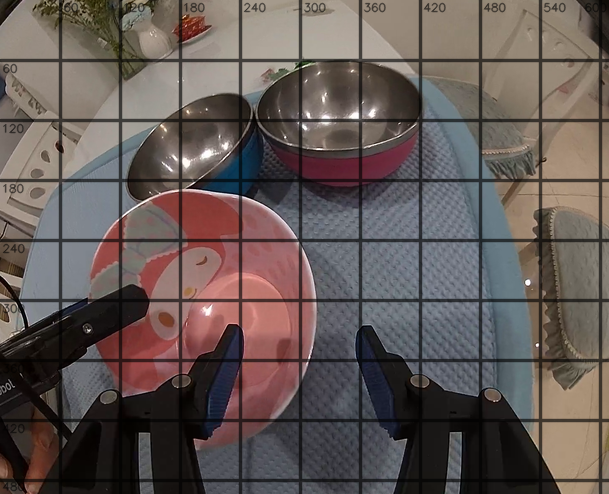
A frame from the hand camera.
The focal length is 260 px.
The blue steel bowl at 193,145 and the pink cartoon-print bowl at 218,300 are 14 cm apart.
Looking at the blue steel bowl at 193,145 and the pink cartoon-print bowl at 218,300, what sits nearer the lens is the pink cartoon-print bowl.
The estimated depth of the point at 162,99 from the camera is 37 cm.
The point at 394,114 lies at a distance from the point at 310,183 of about 9 cm.
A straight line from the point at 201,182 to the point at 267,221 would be 6 cm long.
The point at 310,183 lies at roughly 20 cm from the camera.
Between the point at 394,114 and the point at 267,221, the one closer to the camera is the point at 267,221.
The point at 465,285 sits 15 cm from the camera.
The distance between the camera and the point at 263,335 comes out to 16 cm.
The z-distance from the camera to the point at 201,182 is 15 cm.
